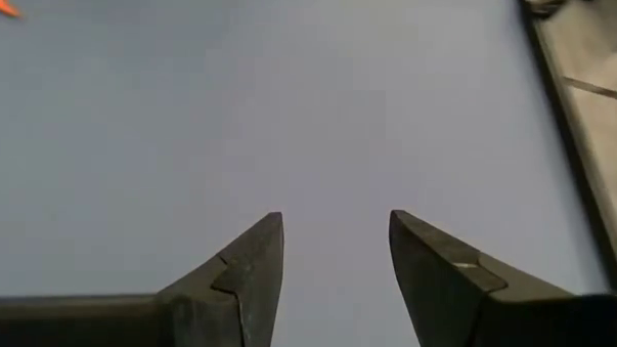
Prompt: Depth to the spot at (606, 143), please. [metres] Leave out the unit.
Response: 1.993

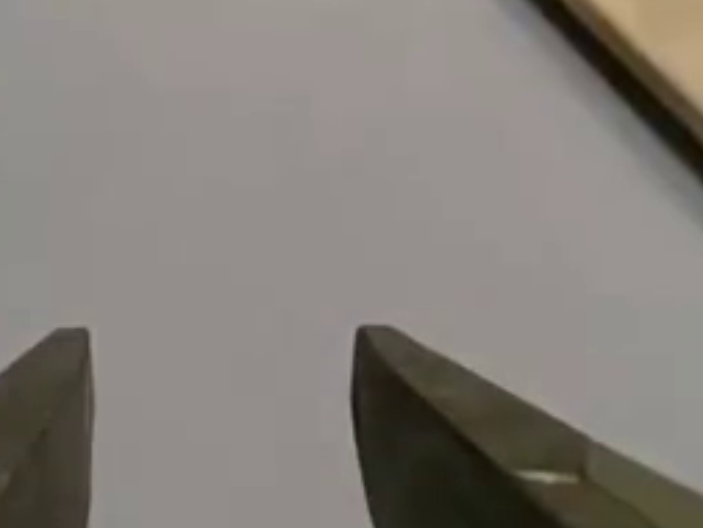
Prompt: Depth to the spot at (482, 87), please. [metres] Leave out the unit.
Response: 0.517

